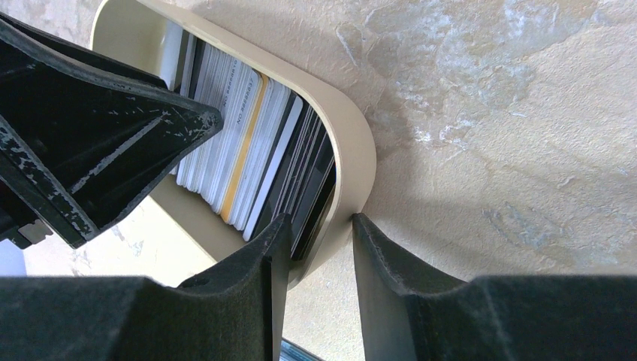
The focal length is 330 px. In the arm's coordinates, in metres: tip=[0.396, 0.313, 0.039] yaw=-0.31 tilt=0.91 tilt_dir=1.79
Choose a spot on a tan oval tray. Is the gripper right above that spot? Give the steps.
Tan oval tray: at (129, 25)
Spot straight below the gripper: (323, 218)
Gap right in the image ≈ -0.134 m
Gap up in the image ≈ 0.105 m
Image right, in the arm's axes = (cos(yaw), sin(yaw)) = (cos(-0.31), sin(-0.31)) = (0.952, -0.305)
Image up, in the arm's axes = (-sin(yaw), cos(yaw)) = (0.305, 0.952)
Move = gap right * image right + gap up * image up = -0.134 * (0.952, -0.305) + 0.105 * (0.305, 0.952) = (-0.096, 0.141) m
Goal = tip + move = (0.396, 0.313) + (-0.096, 0.141) = (0.300, 0.454) m
Distance to move = sqrt((-0.096)^2 + 0.141^2) = 0.171 m
Lined up (within 0.02 m)? 0.171 >= 0.02, so no
